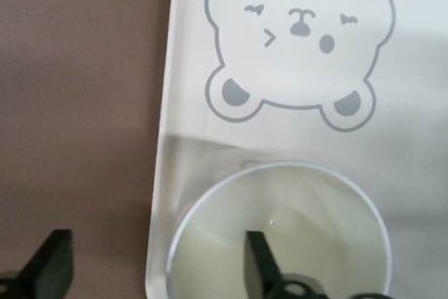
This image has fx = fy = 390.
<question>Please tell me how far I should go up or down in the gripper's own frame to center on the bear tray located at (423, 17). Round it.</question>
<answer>For the arm to point straight at the bear tray located at (423, 17), its up/down shift in the gripper's frame is 0.11 m up.</answer>
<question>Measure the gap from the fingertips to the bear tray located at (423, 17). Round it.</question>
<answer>About 0.19 m from the bear tray located at (423, 17).</answer>
